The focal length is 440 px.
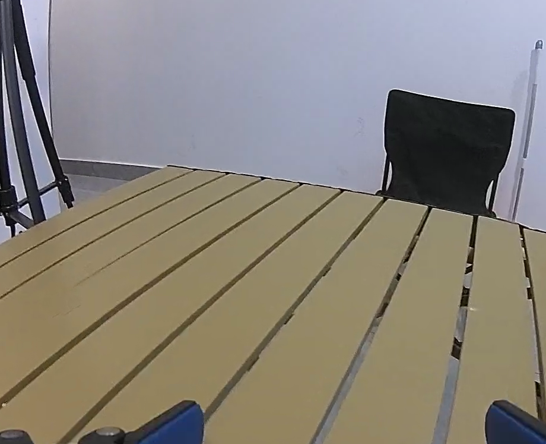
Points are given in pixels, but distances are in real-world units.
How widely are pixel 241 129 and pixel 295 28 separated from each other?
0.513 metres

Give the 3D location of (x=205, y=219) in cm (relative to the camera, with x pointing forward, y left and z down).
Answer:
(48.3, 7.4, -0.4)

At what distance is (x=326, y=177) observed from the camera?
1.864m

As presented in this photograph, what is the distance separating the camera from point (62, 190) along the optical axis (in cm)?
85.5

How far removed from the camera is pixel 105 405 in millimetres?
220

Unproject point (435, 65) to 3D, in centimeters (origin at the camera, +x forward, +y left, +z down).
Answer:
(152.2, -58.0, -60.8)

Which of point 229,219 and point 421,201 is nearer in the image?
point 229,219

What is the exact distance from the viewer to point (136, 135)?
2.278m

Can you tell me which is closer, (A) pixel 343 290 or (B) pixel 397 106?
(A) pixel 343 290

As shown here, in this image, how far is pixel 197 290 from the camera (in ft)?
1.107

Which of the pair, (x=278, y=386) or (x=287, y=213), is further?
(x=287, y=213)

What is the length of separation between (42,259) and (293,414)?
304 mm

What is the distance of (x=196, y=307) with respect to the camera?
0.315 m

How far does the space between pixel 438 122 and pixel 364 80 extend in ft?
1.989

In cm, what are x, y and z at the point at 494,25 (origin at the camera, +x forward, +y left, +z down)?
(137.0, -76.3, -75.6)

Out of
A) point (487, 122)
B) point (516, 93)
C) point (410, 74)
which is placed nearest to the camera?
point (487, 122)

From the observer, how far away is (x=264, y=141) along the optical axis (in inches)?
76.48

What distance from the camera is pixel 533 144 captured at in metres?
1.425

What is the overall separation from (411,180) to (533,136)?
63.0cm

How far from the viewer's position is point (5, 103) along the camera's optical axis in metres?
0.684

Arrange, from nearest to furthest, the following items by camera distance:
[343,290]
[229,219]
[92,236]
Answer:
[343,290], [92,236], [229,219]

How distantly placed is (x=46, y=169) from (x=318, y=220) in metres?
0.704

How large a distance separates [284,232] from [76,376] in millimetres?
258
